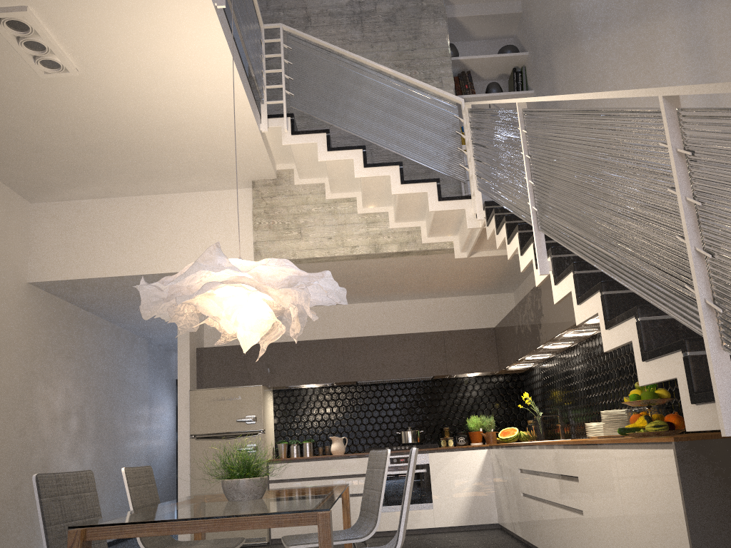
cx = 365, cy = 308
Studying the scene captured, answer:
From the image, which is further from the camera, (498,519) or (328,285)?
(498,519)

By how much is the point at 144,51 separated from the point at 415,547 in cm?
471

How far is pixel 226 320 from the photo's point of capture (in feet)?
10.7

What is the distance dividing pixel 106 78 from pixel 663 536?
4.36 meters

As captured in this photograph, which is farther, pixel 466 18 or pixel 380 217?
pixel 466 18

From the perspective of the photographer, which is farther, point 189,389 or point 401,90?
point 189,389

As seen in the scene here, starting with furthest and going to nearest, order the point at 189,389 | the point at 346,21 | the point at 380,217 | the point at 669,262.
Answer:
the point at 189,389, the point at 346,21, the point at 380,217, the point at 669,262

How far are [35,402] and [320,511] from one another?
4819 millimetres

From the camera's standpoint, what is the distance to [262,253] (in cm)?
597

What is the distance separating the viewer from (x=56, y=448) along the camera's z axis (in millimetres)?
6489

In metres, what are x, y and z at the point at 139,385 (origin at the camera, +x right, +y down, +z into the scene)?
(-3.19, 1.09, 8.93)

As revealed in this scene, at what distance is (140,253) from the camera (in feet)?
20.3

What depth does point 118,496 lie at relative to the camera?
312 inches

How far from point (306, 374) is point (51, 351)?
2.72 m

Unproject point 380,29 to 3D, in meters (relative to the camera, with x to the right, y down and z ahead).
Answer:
(0.16, -2.86, 6.48)

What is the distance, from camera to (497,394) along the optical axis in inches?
303

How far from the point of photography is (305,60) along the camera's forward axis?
17.8ft

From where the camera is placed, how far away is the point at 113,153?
542cm

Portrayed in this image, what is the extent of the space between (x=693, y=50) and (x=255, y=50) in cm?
315

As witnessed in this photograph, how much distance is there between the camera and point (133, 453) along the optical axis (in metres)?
8.55

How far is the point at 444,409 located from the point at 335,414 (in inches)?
52.2

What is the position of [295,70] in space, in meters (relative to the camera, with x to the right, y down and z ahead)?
(-0.59, -2.03, 5.39)

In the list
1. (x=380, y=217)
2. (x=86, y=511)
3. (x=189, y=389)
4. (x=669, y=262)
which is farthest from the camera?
(x=189, y=389)
